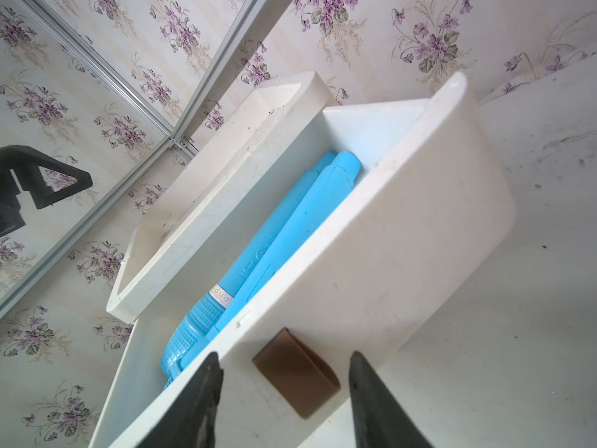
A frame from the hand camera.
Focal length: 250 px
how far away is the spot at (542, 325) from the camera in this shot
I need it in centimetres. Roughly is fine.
approx. 22 cm
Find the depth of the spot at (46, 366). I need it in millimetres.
approx. 600 mm
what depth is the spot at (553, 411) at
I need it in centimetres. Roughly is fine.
approx. 19 cm
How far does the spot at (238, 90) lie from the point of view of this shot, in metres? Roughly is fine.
approx. 0.69 m
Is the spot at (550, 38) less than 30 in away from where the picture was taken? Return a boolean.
true
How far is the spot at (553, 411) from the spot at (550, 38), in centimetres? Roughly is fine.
approx. 48 cm
